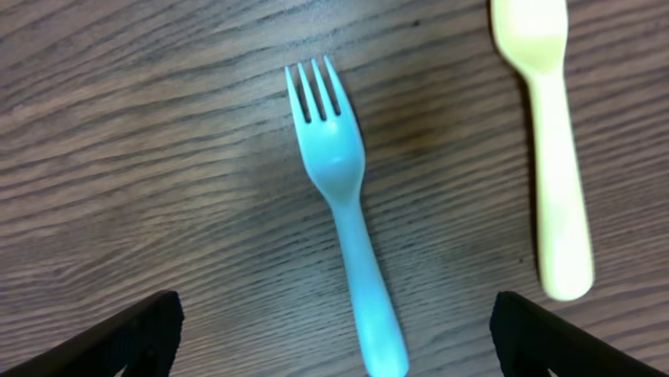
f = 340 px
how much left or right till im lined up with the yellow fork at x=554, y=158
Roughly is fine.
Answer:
87 mm right
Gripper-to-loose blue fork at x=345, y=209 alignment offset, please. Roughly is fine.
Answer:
5 mm right / 5 mm up
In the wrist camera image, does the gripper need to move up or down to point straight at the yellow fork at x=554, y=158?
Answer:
Up
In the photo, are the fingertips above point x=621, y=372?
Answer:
Yes
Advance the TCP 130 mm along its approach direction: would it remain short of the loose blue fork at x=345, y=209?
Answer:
No
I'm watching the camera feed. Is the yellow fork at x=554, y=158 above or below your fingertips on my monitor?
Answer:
Above
